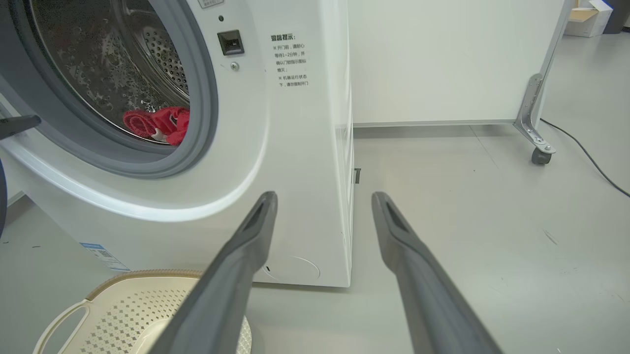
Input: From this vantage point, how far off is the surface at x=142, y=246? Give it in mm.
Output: 435 mm
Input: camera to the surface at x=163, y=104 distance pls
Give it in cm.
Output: 58.2 cm
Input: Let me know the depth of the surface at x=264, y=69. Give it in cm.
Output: 21.6 cm
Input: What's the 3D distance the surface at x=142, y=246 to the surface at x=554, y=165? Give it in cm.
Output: 104.8 cm
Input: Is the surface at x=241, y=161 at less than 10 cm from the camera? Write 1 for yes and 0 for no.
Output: 0
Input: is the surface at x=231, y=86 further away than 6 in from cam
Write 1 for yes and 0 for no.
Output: 1
